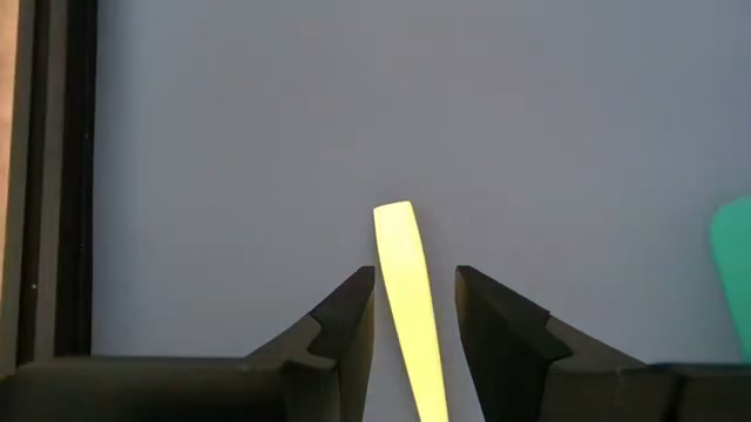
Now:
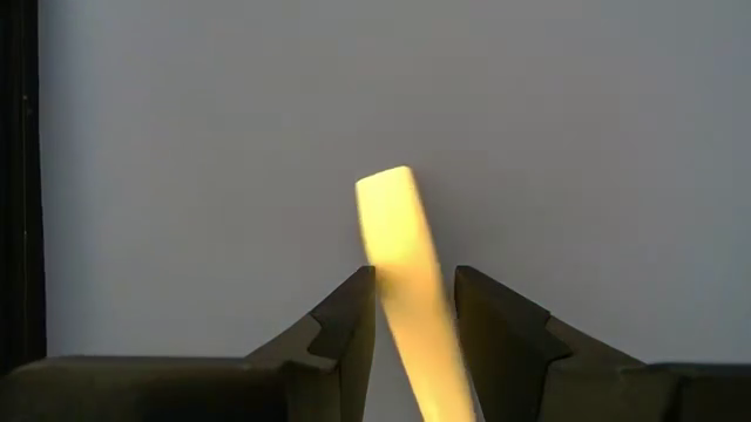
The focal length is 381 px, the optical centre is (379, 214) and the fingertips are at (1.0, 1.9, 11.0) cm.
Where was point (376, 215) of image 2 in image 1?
[386, 236]
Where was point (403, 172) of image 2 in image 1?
[406, 206]
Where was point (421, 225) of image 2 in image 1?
[418, 246]
